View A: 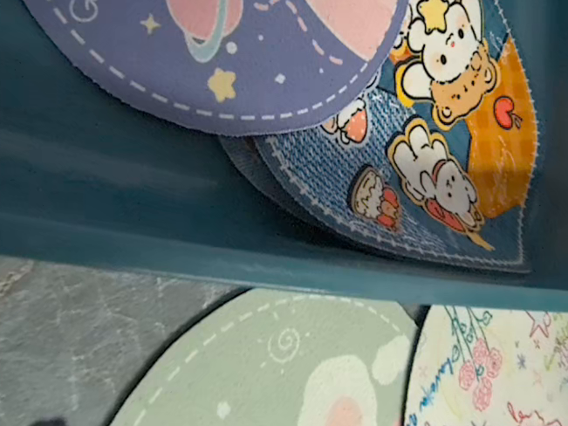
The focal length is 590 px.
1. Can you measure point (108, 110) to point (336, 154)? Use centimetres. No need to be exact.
9 cm
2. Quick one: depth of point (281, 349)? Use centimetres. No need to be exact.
24 cm
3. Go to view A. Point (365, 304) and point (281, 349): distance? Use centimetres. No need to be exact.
4 cm
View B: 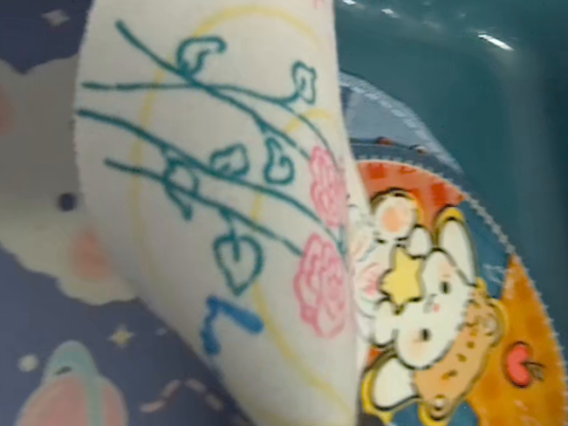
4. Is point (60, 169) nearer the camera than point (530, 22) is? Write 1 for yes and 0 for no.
1
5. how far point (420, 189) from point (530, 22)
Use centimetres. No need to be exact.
9 cm
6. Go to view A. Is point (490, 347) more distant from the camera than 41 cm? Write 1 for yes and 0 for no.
0
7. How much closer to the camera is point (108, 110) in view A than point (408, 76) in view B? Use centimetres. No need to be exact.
5 cm
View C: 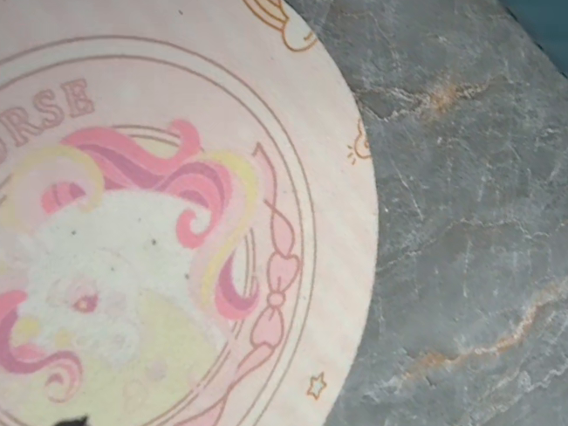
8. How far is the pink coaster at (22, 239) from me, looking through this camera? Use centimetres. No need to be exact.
16 cm
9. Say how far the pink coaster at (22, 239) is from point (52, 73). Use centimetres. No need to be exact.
4 cm
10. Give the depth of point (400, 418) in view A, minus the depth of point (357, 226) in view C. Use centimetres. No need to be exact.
6 cm
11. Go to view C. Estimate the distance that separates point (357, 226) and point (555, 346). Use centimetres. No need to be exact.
14 cm
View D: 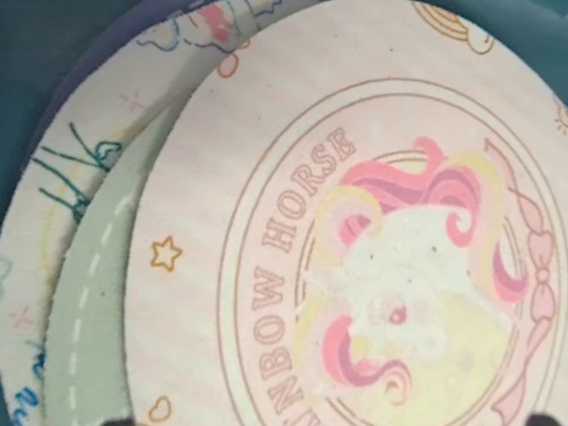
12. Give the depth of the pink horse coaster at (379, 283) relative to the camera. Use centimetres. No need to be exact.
18 cm
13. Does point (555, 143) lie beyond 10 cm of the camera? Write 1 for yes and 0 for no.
1
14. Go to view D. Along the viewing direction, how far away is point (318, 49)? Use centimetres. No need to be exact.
18 cm
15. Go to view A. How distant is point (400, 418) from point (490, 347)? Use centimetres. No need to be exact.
7 cm
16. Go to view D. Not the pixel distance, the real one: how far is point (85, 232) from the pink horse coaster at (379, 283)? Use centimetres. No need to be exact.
9 cm
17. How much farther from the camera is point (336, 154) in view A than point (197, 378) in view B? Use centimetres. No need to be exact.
4 cm
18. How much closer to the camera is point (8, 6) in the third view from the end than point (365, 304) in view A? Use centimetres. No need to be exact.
8 cm
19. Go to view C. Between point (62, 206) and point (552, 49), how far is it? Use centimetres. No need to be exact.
19 cm
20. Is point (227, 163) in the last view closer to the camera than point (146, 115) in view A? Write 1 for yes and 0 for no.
1
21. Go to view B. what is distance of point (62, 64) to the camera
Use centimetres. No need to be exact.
18 cm
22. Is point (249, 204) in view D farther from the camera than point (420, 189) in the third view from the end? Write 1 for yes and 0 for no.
0
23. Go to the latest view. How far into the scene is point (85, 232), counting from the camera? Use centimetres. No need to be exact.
16 cm
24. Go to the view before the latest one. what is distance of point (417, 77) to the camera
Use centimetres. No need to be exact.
22 cm
